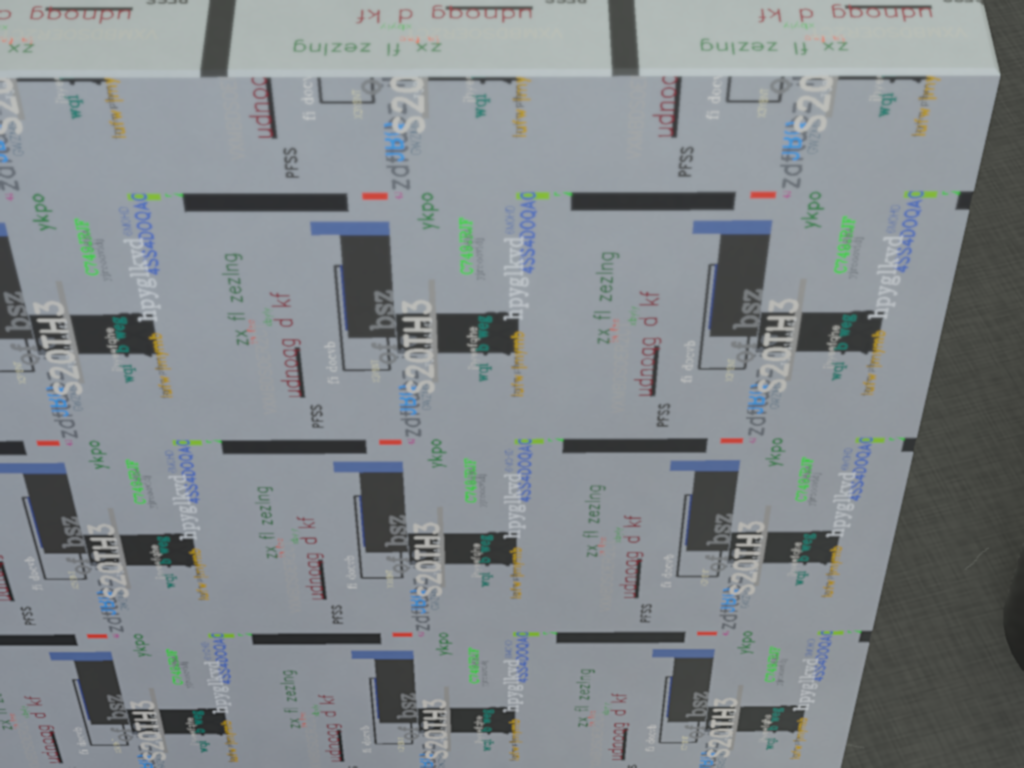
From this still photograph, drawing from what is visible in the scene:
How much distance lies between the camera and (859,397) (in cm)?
38.2

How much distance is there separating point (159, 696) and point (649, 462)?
0.127m

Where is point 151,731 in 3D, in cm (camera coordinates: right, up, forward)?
(-7.8, -7.5, 46.5)

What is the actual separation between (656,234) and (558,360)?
3.5cm

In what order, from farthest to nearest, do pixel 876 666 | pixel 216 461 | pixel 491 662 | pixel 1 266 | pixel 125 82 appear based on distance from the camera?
pixel 876 666 → pixel 491 662 → pixel 216 461 → pixel 1 266 → pixel 125 82

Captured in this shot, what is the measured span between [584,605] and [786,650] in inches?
1.78

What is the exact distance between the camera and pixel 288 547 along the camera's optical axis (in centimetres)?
41.4

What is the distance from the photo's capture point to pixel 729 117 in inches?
13.02

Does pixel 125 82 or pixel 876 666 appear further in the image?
pixel 876 666

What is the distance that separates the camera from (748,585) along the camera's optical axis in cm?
42.5

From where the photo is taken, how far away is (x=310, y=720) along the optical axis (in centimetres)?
46.2

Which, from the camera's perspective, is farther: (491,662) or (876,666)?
(876,666)

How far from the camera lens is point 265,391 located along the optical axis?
0.379m

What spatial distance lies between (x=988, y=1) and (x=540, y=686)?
1.436ft

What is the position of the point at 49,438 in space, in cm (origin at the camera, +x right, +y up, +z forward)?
(-8.4, -1.0, 38.9)

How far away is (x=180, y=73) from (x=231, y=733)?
0.188 metres

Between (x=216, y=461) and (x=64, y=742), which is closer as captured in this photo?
(x=216, y=461)

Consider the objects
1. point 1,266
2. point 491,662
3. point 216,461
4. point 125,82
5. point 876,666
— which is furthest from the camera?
point 876,666

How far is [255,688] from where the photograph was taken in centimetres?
45.2

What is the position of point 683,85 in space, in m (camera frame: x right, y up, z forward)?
(0.026, 0.045, 0.326)

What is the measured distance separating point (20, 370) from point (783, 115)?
0.461 feet

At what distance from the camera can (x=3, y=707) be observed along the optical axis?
45.7cm

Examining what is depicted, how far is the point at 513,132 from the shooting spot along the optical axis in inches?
13.10
